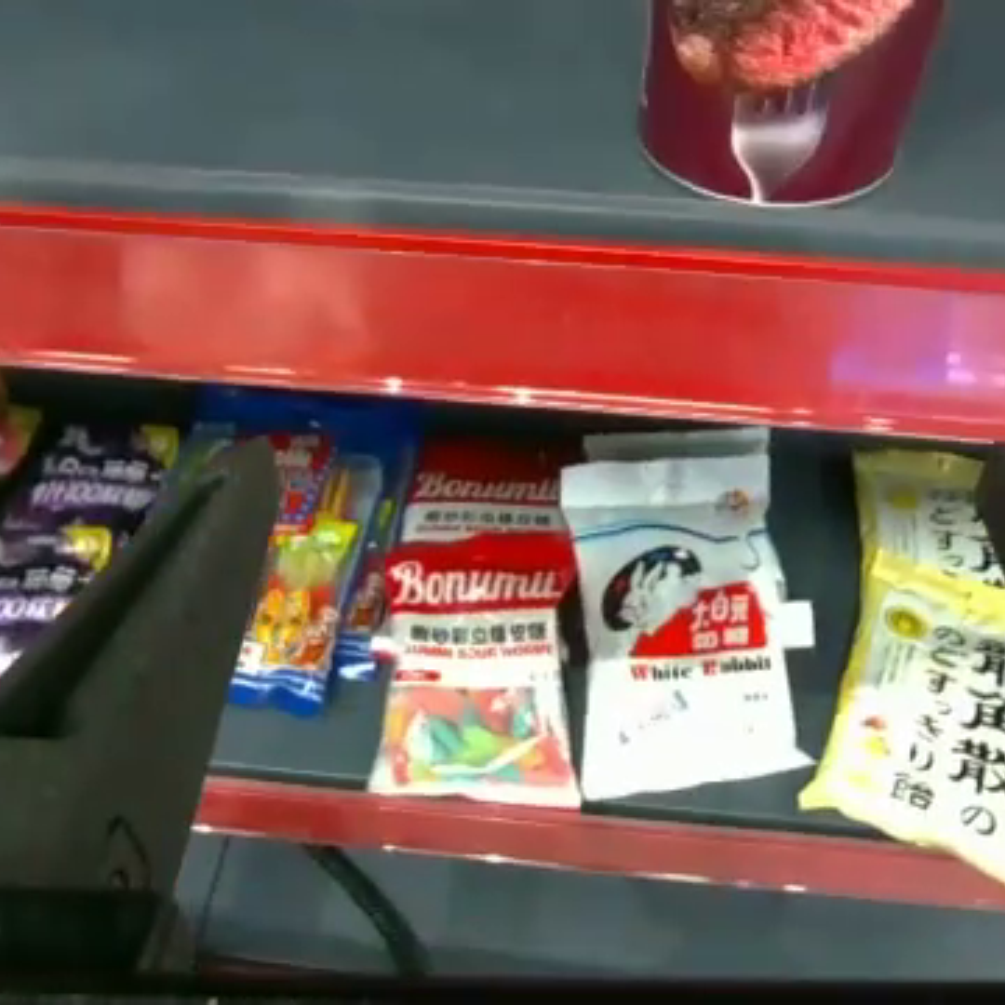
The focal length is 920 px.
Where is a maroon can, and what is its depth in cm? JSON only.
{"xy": [777, 73], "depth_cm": 18.0}
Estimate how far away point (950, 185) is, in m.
0.227
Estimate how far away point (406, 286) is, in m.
0.214
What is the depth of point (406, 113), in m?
0.249
